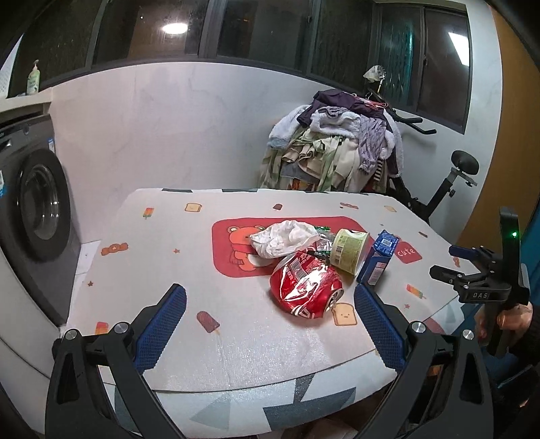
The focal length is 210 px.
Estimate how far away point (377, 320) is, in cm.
8.0
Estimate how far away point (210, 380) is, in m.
0.184
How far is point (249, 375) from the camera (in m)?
0.198
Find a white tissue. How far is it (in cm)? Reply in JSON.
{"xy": [284, 238], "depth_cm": 36.5}
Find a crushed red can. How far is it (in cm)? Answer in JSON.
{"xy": [306, 287], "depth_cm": 27.9}
